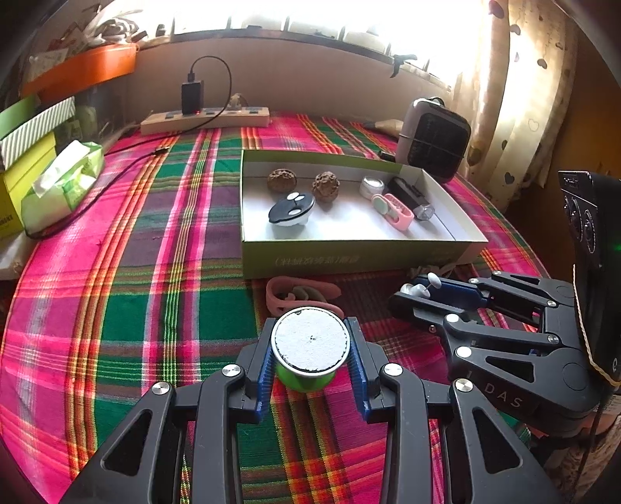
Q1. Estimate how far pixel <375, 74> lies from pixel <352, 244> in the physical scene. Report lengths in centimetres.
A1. Approximately 59.6 centimetres

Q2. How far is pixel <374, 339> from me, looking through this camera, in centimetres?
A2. Approximately 15.0 centimetres

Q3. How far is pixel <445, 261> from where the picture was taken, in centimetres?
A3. Approximately 20.3 centimetres

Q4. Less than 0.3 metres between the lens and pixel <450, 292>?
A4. Yes

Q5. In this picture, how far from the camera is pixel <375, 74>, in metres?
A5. Approximately 0.467 metres

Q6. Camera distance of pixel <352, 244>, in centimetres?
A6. Approximately 15.4 centimetres

